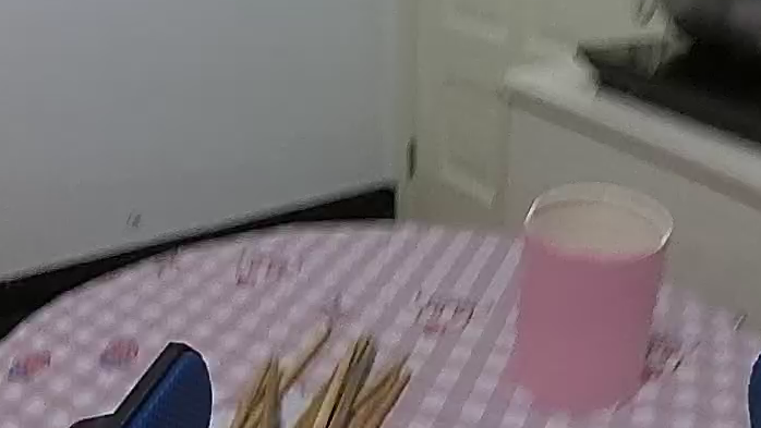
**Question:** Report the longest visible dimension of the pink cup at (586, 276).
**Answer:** Around 5.4 inches long.

